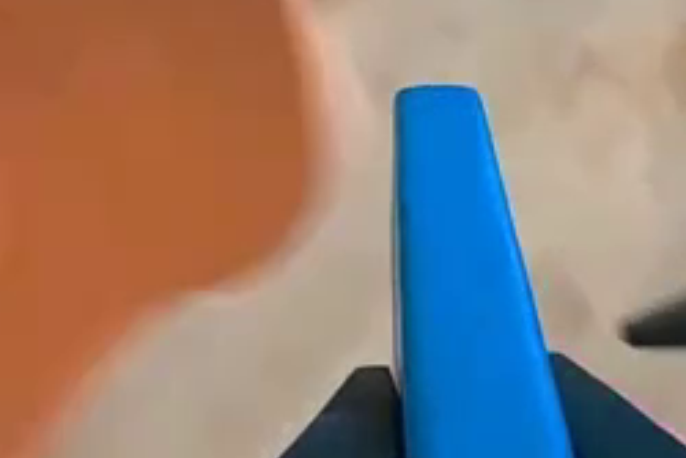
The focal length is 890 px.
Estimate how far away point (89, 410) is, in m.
0.249
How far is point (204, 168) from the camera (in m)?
0.174
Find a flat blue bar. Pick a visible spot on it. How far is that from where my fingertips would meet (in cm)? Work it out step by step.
Where the fingertips would meet: pixel (435, 421), depth ~ 11.0 cm
Flat blue bar: pixel (462, 286), depth ~ 9.8 cm
Ahead = object depth - fingertip depth = 9.8 - 11.0 = -1.2 cm
Right of the fingertips ~ 0.2 cm
Down from the fingertips ~ -1.7 cm
Total distance = sqrt(ahead**2 + right**2 + down**2) = sqrt((-1.2)**2 + 0.2**2 + (-1.7)**2) = 2.1 cm
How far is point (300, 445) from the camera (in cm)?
8.2
